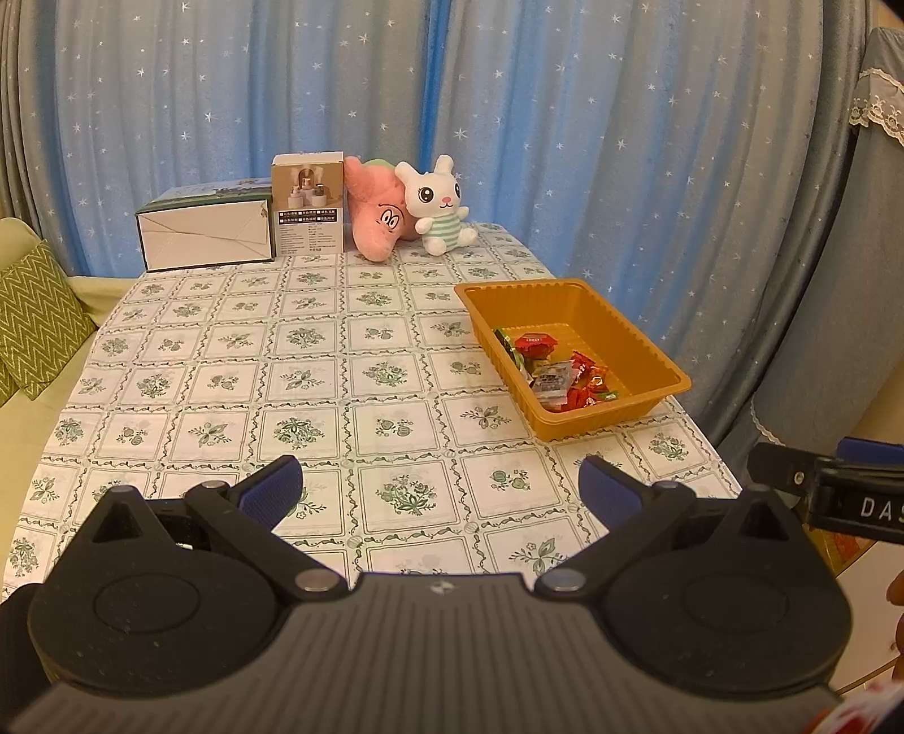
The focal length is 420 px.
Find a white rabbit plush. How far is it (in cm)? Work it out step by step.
Position in the image: (438, 204)
Edges: (409, 212), (460, 195)
Size in pixels = √((460 − 409)² + (212 − 195)²) = 54 px
Real size ≈ 10.3 cm
Depth = focal length × real size / size in pixels = 420 × 10.3 / 54 = 80.1 cm
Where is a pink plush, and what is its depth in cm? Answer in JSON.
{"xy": [376, 212], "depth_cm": 76.7}
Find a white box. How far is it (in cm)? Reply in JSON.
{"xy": [205, 236], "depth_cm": 68.0}
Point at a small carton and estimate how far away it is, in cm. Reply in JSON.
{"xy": [308, 204], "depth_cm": 72.1}
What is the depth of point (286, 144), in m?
0.94
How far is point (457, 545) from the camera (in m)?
0.34
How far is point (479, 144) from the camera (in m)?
0.89
